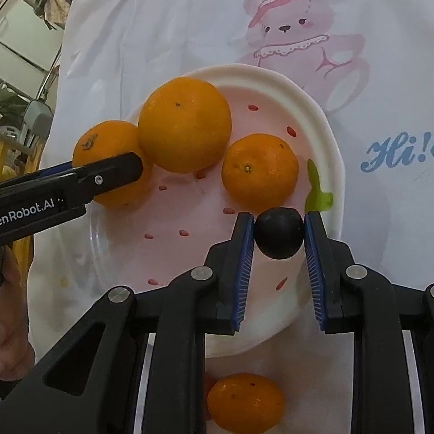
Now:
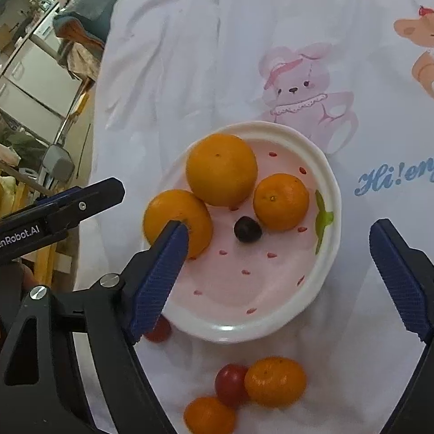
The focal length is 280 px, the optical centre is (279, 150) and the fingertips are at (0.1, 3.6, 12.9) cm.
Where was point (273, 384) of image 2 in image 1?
[243, 409]
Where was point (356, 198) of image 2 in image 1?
[363, 176]
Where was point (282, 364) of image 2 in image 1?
[254, 386]
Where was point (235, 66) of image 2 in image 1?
[216, 1]
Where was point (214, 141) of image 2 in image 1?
[177, 87]
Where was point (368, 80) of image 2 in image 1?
[384, 23]
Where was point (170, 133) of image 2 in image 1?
[135, 78]
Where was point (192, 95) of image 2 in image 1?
[164, 35]
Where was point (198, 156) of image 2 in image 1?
[154, 104]
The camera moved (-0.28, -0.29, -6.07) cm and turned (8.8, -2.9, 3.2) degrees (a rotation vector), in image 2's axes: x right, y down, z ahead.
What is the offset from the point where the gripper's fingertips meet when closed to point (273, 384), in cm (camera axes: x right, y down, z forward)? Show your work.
Match in image 1: (243, 409)
Lens distortion: too large to triangulate
Depth ≈ 13.7 cm
Right of the camera ≈ -0.4 cm
Down from the camera ≈ 15.6 cm
Offset = (right, down, depth) − fingertips = (-0.4, 15.6, 13.7) − (0.1, 3.6, 12.9) = (-0.5, 12.0, 0.8) cm
Would closing now pinch that exact spot? no
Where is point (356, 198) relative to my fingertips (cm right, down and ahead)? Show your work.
Match in image 1: (363, 176)
Lens distortion: small
Without the rotation = (363, 176) rotated by (-8.8, 2.9, -3.2) degrees = (384, 216)
Parallax in x = 384 − 356 = 28 px
Pixels from centre = 384 − 279 = 105 px
Depth = (focal length × move right − pixels from centre × move ahead) ÷ parallax = (280 × (-0.28) − 105 × (-6.07)) ÷ 28 = (-78.4 − (-637.35)) ÷ 28 = 558.95 ÷ 28 = 20.0 cm
Right of the camera ≈ 5.7 cm
Down from the camera ≈ 3.6 cm
Offset = (right, down, depth) − fingertips = (5.7, 3.6, 20.0) − (0.1, 3.6, 12.9) = (5.6, 0.0, 7.1) cm
Would closing now pinch that exact spot? no
